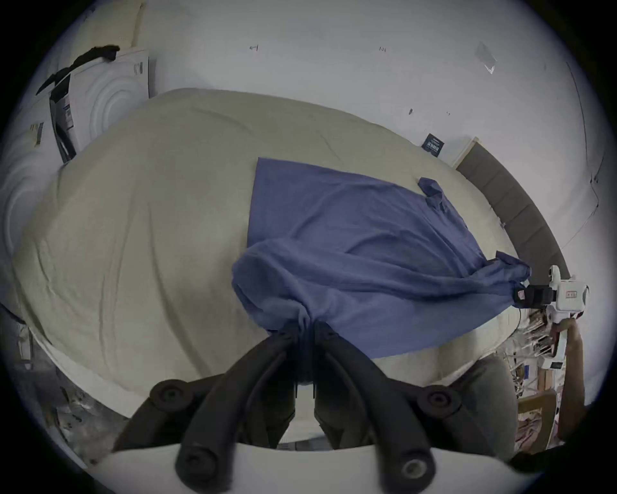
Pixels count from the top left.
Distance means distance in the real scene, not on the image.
[INFO] the point at 284,130 to the point at 414,151 straight line: 28.7 in.
[INFO] the point at 409,234 depth value: 10.8 in.
[INFO] line length the point at 291,265 to the point at 264,333: 2.9 in.
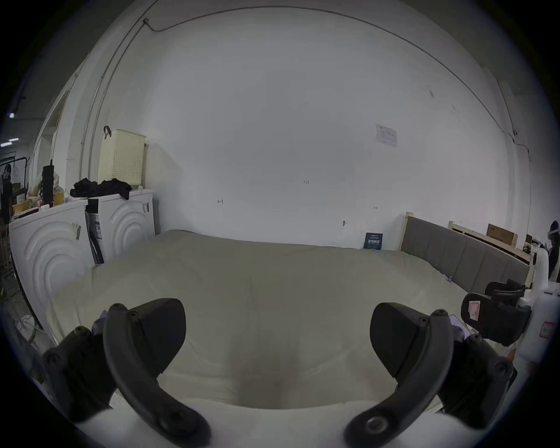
[INFO] the point at 203,153 to the point at 277,260 straight line: 39.2 in.
[INFO] the point at 152,274 depth value: 22.3 in.
[INFO] line length the point at 135,234 to the point at 400,169: 86.0 in.
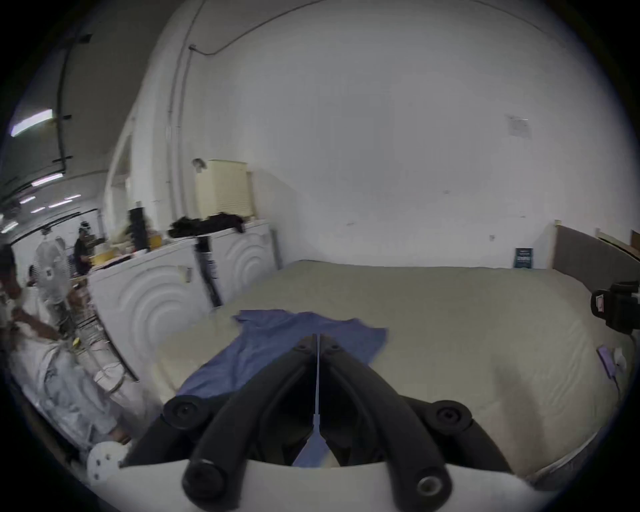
[INFO] the point at 264,304 to the point at 235,387 straight line: 17.5 in.
[INFO] the point at 264,304 depth value: 31.7 in.
[INFO] line length the point at 229,201 to the point at 233,287: 24.8 in.
